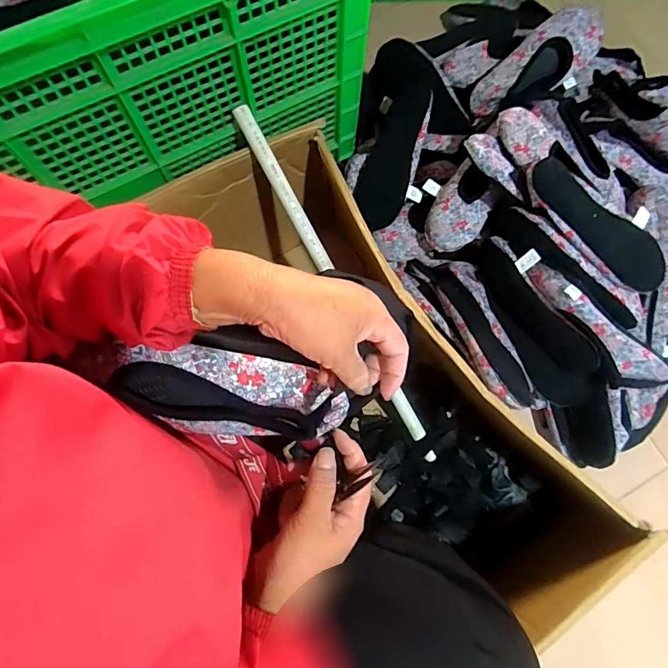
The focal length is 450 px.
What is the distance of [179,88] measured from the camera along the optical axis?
23.08 inches

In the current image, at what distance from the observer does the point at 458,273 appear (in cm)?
80.9

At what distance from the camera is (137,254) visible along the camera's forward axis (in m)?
0.299

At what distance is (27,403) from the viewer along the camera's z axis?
230 millimetres

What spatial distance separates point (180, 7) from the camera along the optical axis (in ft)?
1.624

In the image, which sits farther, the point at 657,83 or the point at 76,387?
the point at 657,83

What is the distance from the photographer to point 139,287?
0.302m

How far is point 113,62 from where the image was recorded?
0.514m

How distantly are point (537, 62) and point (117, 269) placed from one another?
82.8 centimetres

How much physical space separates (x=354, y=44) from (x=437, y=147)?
24.8cm

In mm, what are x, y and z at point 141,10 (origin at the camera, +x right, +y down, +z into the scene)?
(-201, -338, 473)

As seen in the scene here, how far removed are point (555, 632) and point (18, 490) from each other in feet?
1.856

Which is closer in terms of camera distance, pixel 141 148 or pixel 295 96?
pixel 141 148

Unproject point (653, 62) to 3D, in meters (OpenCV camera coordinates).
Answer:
(0.790, -0.671, 1.143)

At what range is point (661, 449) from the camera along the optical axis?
2.861 ft

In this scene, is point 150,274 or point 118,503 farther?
point 150,274

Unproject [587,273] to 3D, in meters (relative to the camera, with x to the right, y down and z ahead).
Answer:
(0.376, -0.090, 0.682)

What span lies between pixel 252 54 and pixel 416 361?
564mm

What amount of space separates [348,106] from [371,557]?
2.291ft

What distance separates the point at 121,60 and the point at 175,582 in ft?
1.800

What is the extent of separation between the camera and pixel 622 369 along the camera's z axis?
68.2 cm

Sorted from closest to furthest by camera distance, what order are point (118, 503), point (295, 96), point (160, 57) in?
point (118, 503) → point (160, 57) → point (295, 96)

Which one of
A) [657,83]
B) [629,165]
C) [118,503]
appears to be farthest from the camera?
[657,83]
